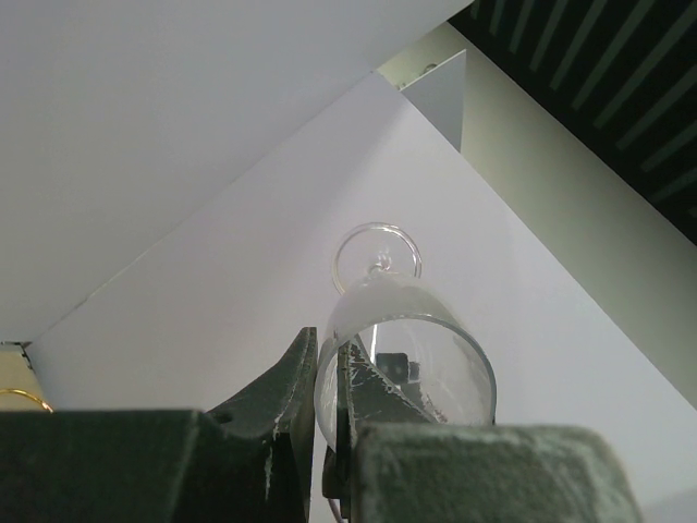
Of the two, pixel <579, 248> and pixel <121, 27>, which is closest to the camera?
Going with pixel <121, 27>.

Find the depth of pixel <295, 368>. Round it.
I'd say 10 cm.

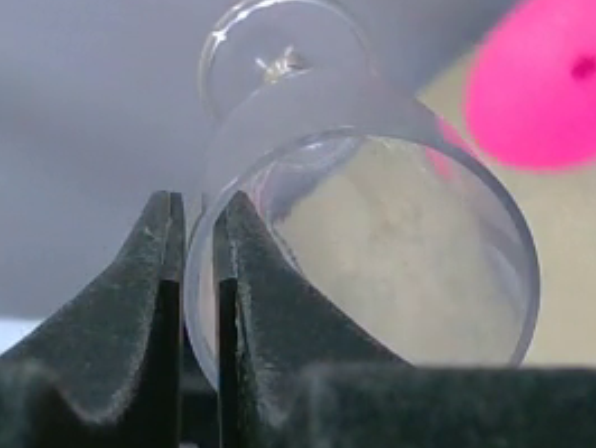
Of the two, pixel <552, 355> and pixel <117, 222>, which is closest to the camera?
Going with pixel <552, 355>.

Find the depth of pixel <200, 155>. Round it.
I'd say 85 cm.

